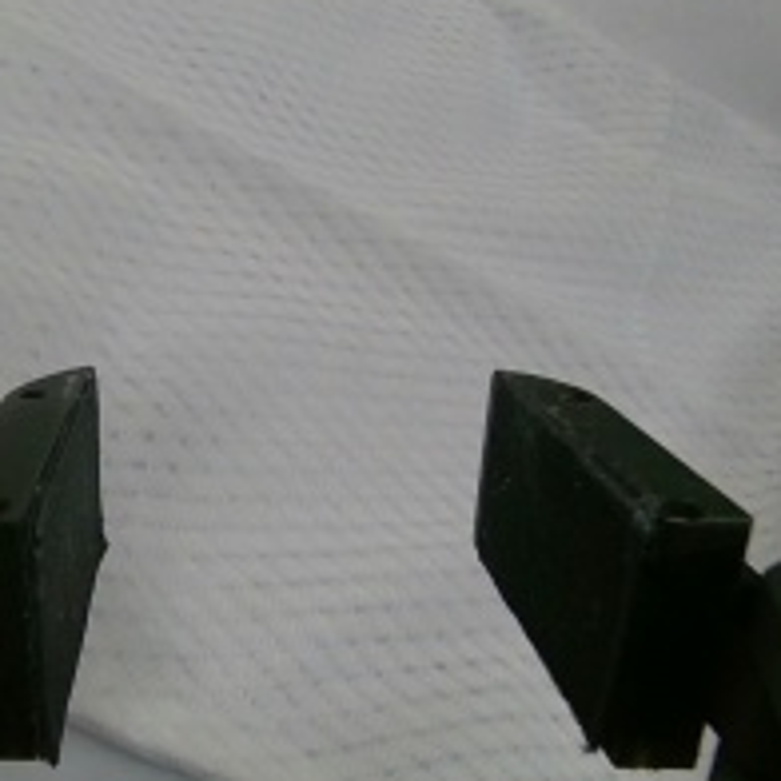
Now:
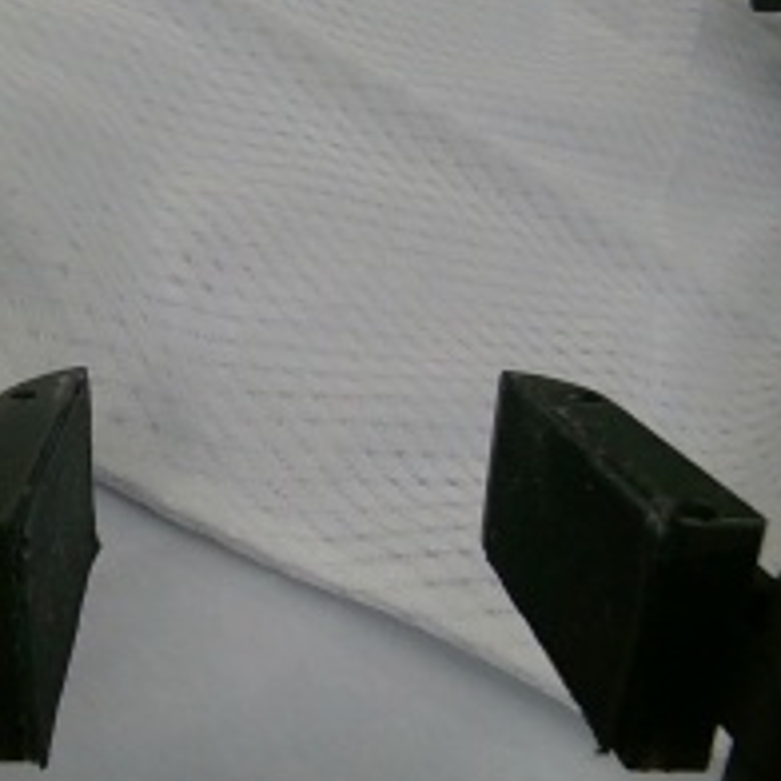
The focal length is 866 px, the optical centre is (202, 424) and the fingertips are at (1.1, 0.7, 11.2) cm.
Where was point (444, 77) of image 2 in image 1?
[414, 193]
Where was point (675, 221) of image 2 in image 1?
[656, 331]
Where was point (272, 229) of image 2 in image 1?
[240, 389]
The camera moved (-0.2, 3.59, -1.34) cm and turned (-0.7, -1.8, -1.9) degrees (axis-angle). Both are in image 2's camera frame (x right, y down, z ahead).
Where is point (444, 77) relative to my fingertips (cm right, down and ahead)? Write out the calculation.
Match in image 1: (414, 193)
Lens distortion: small
Corrected for the turn = (414, 193) rotated by (0.7, 1.8, 1.9) degrees = (452, 187)
Shift in y = 187 - 77 = 110 px
Pixels from centre = 187 - 424 = -237 px
Depth = (focal length * move down - pixels from centre * move ahead) / shift = (866 * 3.59 - (-237) * (-1.34)) / 110 = (3108.94 - 317.58) / 110 = 2791.36 / 110 = 25.4 cm
Right of the camera = (x - centre x) * depth / focal length = (444 - 202) * 25.4 / 866 = 7.1 cm
Down from the camera = (y - centre y) * depth / focal length = (77 - 424) * 25.4 / 866 = -10.2 cm
Offset = (right, down, depth) - fingertips = (7.1, -10.2, 25.4) - (1.1, 0.7, 11.2) = (6.0, -10.9, 14.2) cm
Between the fingers? no
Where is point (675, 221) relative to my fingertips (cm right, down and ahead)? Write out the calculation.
Match in image 1: (656, 331)
Lens distortion: small
Corrected for the turn = (656, 331) rotated by (0.7, 1.8, 1.9) degrees = (695, 334)
Shift in y = 334 - 221 = 113 px
Pixels from centre = 334 - 424 = -90 px
Depth = (focal length * move down - pixels from centre * move ahead) / shift = (866 * 3.59 - (-90) * (-1.34)) / 113 = (3108.94 - 120.6) / 113 = 2988.34 / 113 = 26.4 cm
Right of the camera: about 14.5 cm
Down from the camera: about -6.3 cm
Offset = (right, down, depth) - fingertips = (14.5, -6.3, 26.4) - (1.1, 0.7, 11.2) = (13.4, -7.0, 15.2) cm
Between the fingers? no
